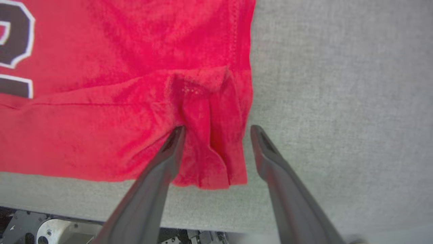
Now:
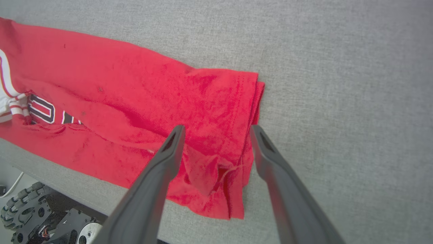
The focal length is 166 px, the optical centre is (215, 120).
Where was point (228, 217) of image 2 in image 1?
[228, 185]
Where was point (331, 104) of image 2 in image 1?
[338, 27]
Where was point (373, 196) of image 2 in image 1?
[375, 130]
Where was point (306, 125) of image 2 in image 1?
[310, 57]
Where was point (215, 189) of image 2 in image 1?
[204, 155]
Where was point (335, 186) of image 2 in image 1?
[340, 126]
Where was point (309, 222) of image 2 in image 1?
on the gripper
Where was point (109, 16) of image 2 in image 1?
out of view
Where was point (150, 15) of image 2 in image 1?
out of view
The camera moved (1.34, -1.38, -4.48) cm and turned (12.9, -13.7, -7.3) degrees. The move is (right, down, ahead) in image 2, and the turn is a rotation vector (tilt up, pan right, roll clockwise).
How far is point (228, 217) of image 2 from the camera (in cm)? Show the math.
Match in image 1: (228, 185)
Lens distortion: small
With the camera's turn undone = (228, 185) rotated by (-12.9, 13.7, 7.3) degrees = (261, 242)
Shift in x = 261 - 228 = 33 px
Pixels from centre = 261 - 215 = 46 px
Depth = (focal length * move right - pixels from centre * move ahead) / shift = (166 * 1.34 - 46 * (-4.48)) / 33 = (222.44 - (-206.08)) / 33 = 428.52 / 33 = 13.0 cm
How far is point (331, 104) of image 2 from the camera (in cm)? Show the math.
Match in image 1: (338, 27)
Lens distortion: small
With the camera's turn undone = (338, 27) rotated by (-12.9, 13.7, 7.3) degrees = (408, 76)
Shift in x = 408 - 331 = 77 px
Pixels from centre = 408 - 215 = 193 px
Depth = (focal length * move right - pixels from centre * move ahead) / shift = (166 * 1.34 - 193 * (-4.48)) / 77 = (222.44 - (-864.64)) / 77 = 1087.08 / 77 = 14.1 cm
